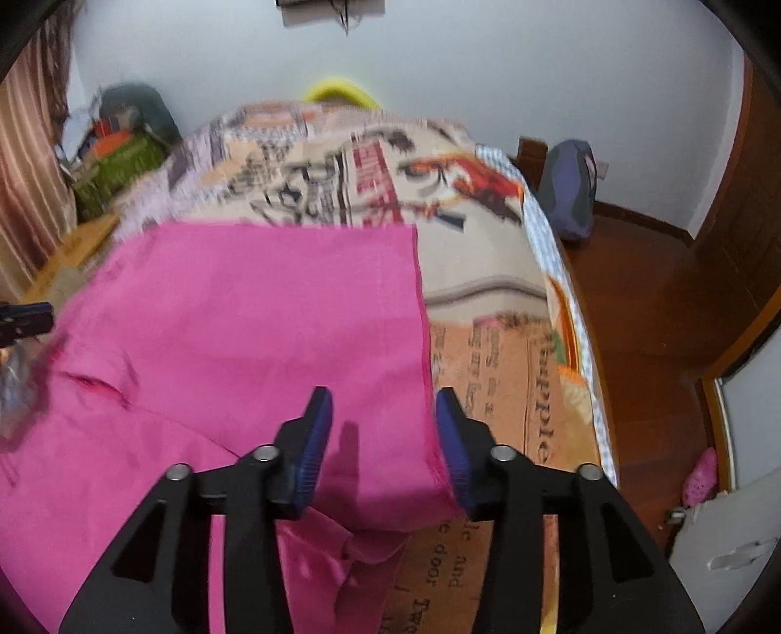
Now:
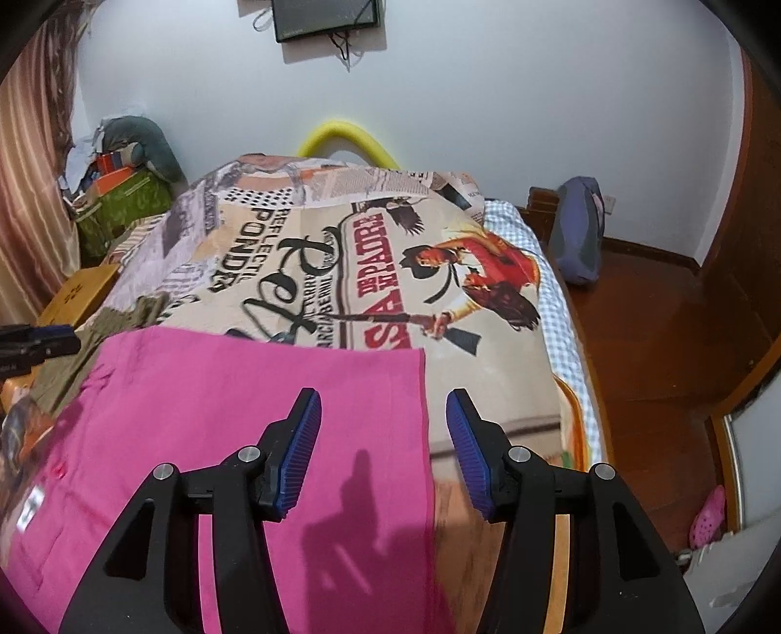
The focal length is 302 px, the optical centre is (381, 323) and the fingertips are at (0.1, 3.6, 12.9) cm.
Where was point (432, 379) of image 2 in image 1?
[423, 247]
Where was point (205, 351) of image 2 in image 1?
[214, 237]
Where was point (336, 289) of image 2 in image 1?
[337, 193]
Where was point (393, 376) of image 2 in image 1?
[388, 246]
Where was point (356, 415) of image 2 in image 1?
[354, 271]
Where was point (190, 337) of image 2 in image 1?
[199, 229]
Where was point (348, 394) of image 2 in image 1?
[347, 257]
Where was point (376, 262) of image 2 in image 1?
[373, 173]
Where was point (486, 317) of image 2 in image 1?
[472, 206]
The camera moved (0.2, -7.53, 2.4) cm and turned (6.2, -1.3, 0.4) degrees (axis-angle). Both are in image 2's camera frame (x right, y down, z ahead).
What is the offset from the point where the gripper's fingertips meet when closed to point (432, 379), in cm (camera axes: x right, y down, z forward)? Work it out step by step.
In image 1: (423, 247)
Lens distortion: small
Without the rotation = (423, 247) rotated by (-6.2, 1.3, -0.4) degrees = (429, 280)
Disparity in y = 280 - 379 = -99 px
Pixels from centre = 280 - 323 = -43 px
Depth = (focal length × move down - pixels from centre × move ahead) / disparity = (302 × (-7.53) - (-43) × 2.4) / (-99) = (-2274.06 - (-103.2)) / (-99) = -2170.86 / (-99) = 21.9 cm
Right of the camera = (x - centre x) × depth / focal length = (432 - 381) × 21.9 / 302 = 3.7 cm
Down from the camera = (y - centre y) × depth / focal length = (379 - 323) × 21.9 / 302 = 4.1 cm
Offset = (right, down, depth) - fingertips = (3.7, 4.1, 21.9) - (0.1, 3.6, 12.9) = (3.6, 0.5, 9.0) cm
Between the fingers? no
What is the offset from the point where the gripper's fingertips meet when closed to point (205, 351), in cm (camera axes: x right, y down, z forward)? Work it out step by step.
In image 1: (214, 237)
Lens distortion: too large to triangulate
Estimated depth ≈ 21.4 cm
Right of the camera ≈ -14.3 cm
Down from the camera ≈ 2.2 cm
Offset = (right, down, depth) - fingertips = (-14.3, 2.2, 21.4) - (0.1, 3.6, 12.9) = (-14.4, -1.4, 8.5) cm
Between the fingers? no
